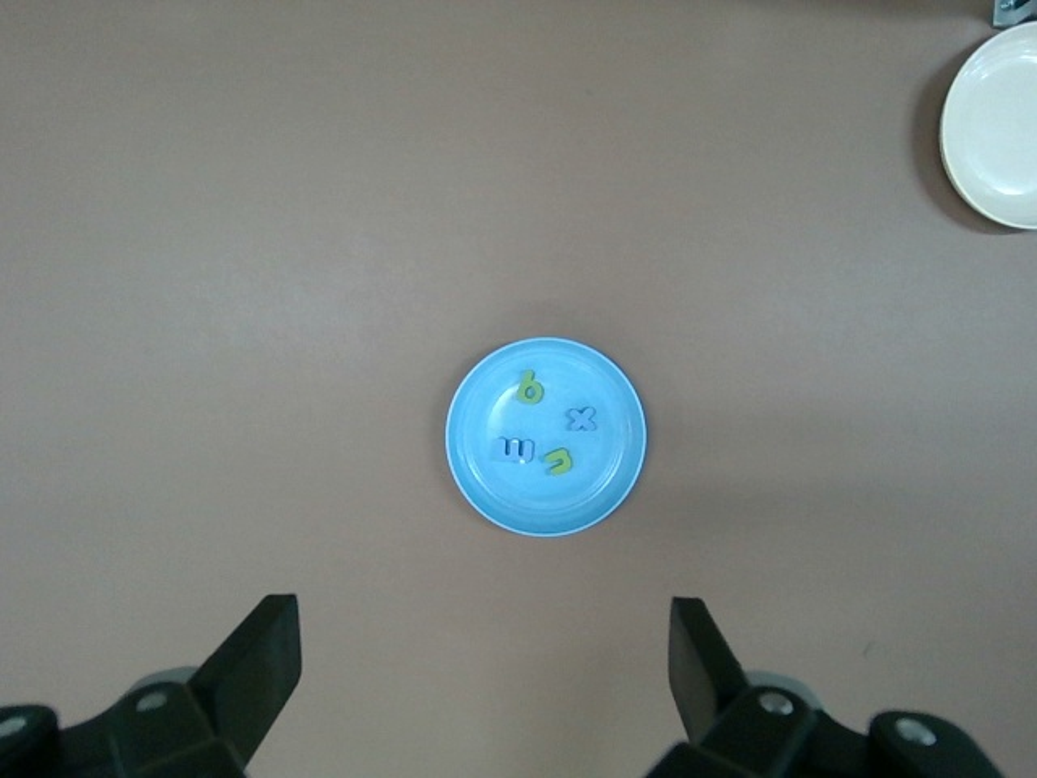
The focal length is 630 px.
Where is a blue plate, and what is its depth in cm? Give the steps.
Pixel: (546, 500)
Edges: (446, 437), (645, 437)
Size in the image = 645 - 446 = 199 px
Actual size ~ 19.9 cm
Distance from the camera = focal length * actual size / size in the image = 630 * 19.9 / 199 = 63.0 cm
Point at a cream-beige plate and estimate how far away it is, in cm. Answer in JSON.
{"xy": [998, 114], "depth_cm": 63.1}
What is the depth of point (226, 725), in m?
0.116
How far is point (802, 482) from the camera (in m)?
0.659
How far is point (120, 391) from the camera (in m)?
0.639
